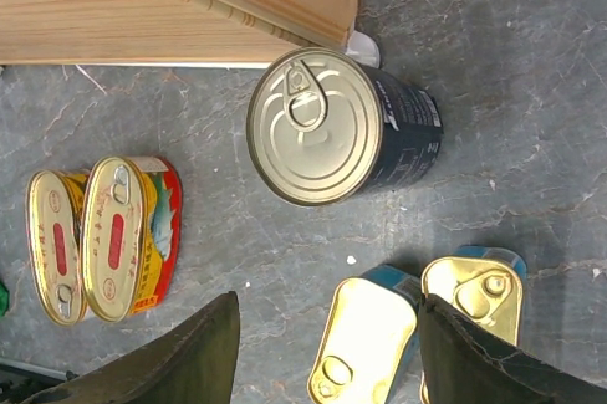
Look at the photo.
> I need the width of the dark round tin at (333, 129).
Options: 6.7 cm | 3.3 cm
6.7 cm
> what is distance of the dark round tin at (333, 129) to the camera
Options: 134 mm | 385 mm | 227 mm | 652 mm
227 mm
